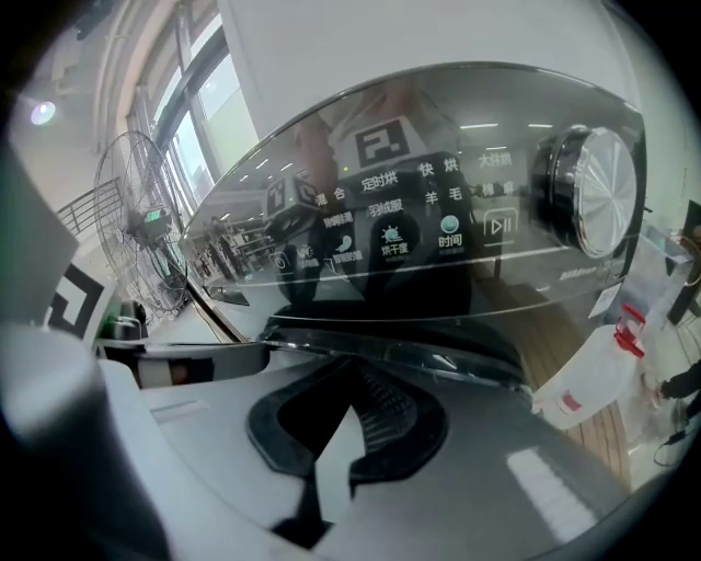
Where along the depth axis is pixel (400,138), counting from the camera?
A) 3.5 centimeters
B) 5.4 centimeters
B
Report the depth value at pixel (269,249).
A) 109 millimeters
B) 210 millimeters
A
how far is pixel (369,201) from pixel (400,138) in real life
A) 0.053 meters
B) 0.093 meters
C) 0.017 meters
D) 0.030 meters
D
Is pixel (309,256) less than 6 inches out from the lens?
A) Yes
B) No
A
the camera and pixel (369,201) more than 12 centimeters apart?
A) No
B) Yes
A
